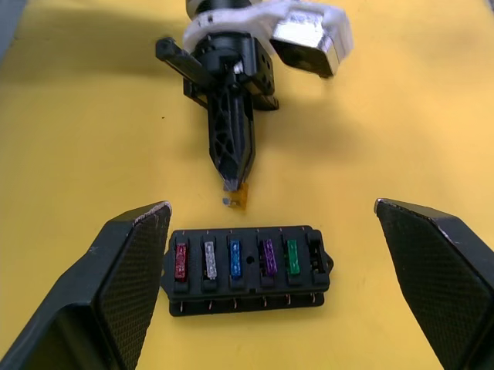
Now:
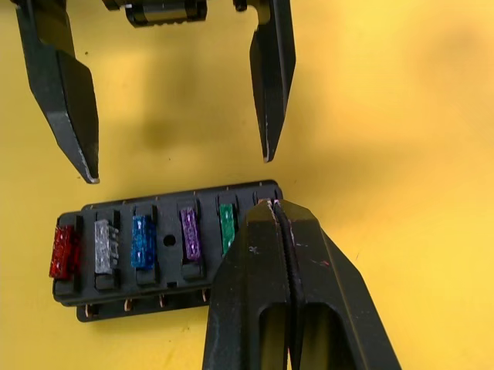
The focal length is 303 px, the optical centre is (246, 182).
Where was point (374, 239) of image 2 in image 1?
[360, 270]
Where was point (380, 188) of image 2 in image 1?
[363, 235]
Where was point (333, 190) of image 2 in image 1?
[333, 235]
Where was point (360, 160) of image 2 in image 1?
[349, 216]
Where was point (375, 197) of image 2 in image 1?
[360, 241]
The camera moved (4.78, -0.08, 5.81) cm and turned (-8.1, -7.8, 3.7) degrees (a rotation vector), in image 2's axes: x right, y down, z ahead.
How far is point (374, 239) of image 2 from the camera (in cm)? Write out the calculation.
Match in image 1: (360, 270)
Lens distortion: small
Without the rotation = (360, 270) rotated by (8.1, 7.8, -3.7) degrees = (410, 220)
Parallax in x = 410 - 374 = 36 px
Pixels from centre = 410 - 246 = 164 px
Depth = (focal length * move right - pixels from centre * move ahead) / parallax = (303 * 4.78 - 164 * 5.81) / 36 = (1448.34 - 952.84) / 36 = 495.5 / 36 = 13.8 cm
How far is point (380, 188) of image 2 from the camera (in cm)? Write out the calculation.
Match in image 1: (363, 235)
Lens distortion: small
Without the rotation = (363, 235) rotated by (8.1, 7.8, -3.7) degrees = (413, 184)
Parallax in x = 413 - 380 = 33 px
Pixels from centre = 413 - 246 = 167 px
Depth = (focal length * move right - pixels from centre * move ahead) / parallax = (303 * 4.78 - 167 * 5.81) / 33 = (1448.34 - 970.27) / 33 = 478.07 / 33 = 14.5 cm
